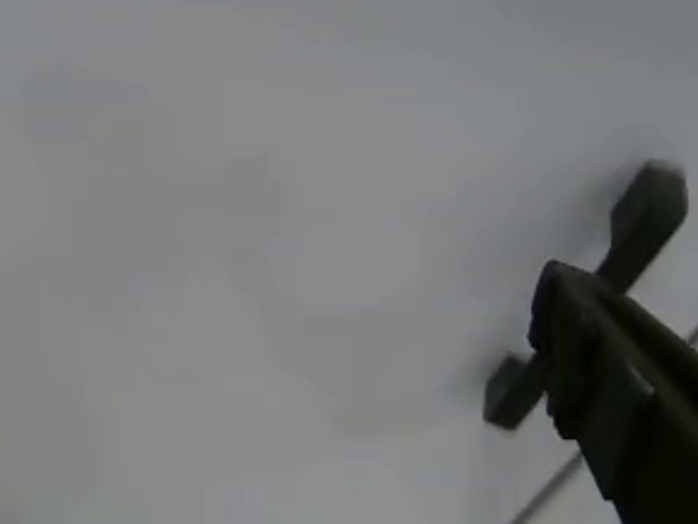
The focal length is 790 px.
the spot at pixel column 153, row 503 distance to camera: 0.40 m.
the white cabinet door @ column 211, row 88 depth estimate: 0.26 m.
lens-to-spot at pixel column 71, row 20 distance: 0.26 m.
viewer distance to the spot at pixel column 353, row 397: 0.33 m.
